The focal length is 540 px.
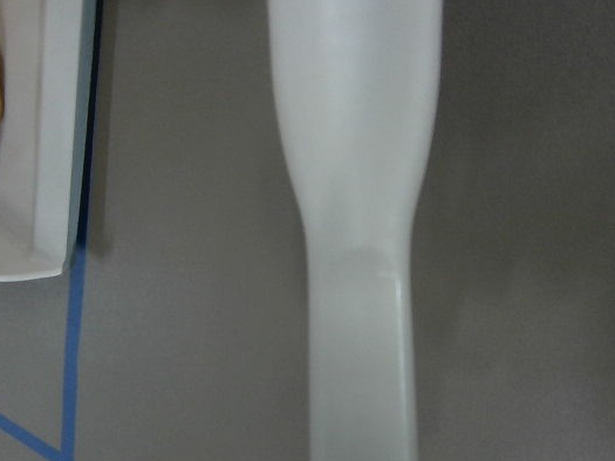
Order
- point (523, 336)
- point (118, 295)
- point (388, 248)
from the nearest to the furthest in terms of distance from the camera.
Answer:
point (388, 248)
point (523, 336)
point (118, 295)

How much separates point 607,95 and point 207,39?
144 mm

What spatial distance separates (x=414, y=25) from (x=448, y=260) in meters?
0.09

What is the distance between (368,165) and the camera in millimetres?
117

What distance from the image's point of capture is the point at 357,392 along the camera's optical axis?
115mm

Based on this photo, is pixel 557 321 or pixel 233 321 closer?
pixel 557 321

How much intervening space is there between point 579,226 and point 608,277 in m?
0.02

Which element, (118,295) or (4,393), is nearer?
(118,295)

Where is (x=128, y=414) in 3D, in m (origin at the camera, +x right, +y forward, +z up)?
(-0.090, 0.275, -0.093)

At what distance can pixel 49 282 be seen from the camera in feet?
0.94

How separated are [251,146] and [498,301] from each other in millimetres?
108

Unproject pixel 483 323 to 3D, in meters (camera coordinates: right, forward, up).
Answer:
(0.060, 0.185, -0.032)

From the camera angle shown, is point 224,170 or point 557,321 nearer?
point 557,321

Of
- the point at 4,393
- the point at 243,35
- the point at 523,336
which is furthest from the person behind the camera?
the point at 4,393

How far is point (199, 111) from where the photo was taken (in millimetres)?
223

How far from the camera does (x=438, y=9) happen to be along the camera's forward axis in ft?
0.41

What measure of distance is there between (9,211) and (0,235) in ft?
0.05

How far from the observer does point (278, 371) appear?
22.7 cm

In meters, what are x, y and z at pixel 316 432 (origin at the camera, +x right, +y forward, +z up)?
(0.002, 0.118, -0.044)

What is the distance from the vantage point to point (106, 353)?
27.5 centimetres

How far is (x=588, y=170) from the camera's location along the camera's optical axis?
0.16 meters

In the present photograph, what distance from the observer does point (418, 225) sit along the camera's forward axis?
189 mm

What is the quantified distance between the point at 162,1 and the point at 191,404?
0.584ft
